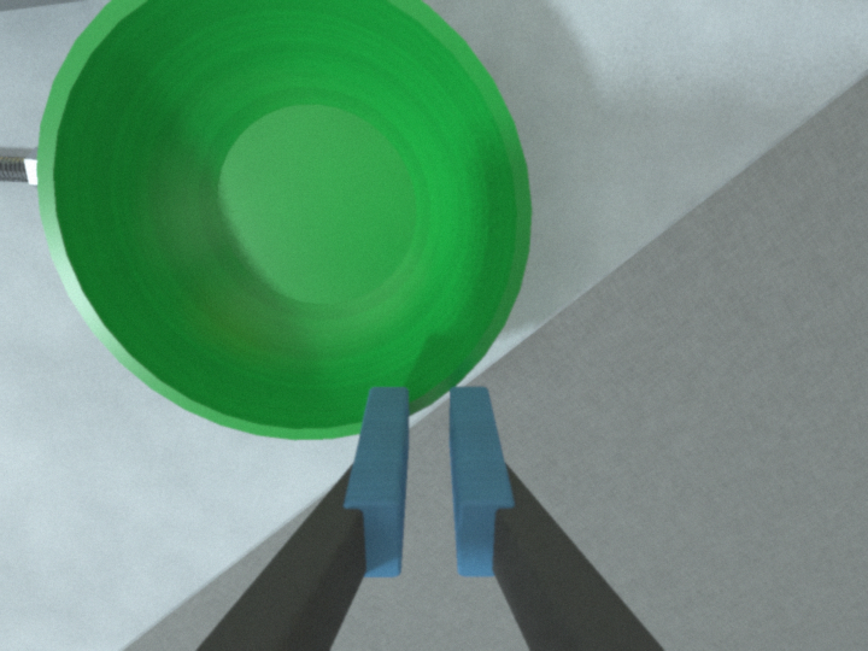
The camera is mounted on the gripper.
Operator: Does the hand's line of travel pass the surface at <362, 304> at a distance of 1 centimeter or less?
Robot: no
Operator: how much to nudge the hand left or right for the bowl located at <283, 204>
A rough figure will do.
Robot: left: 4 centimeters
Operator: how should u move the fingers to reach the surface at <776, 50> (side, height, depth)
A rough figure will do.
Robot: right: 8 centimeters, then up: 8 centimeters, then forward: 4 centimeters
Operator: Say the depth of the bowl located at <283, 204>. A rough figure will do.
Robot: 13 centimeters
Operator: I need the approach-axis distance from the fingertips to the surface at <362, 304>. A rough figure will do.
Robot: 3 centimeters
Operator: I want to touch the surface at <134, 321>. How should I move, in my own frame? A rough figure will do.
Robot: left: 6 centimeters, then up: 2 centimeters, then forward: 1 centimeter
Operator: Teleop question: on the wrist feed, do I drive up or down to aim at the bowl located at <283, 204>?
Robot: up
